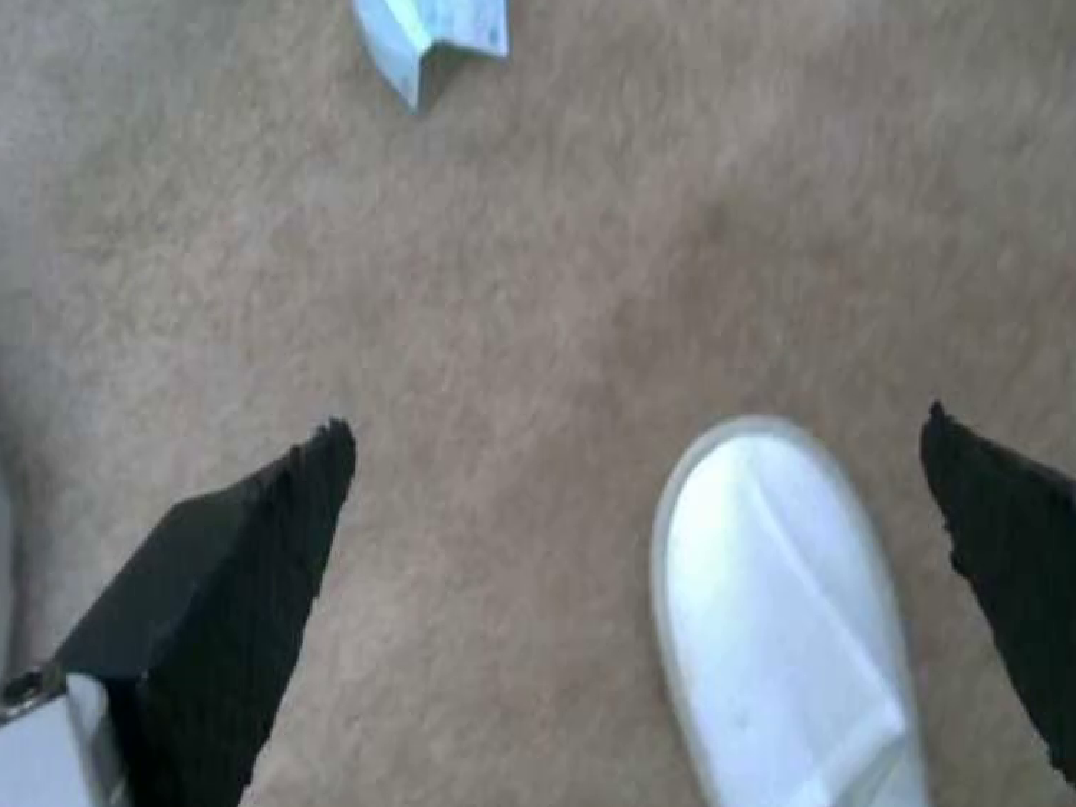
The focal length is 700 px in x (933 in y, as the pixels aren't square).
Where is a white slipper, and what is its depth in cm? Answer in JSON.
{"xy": [777, 615], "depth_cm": 32.7}
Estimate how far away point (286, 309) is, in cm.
42.0
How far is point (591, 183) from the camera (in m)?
0.41
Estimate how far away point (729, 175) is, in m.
0.40
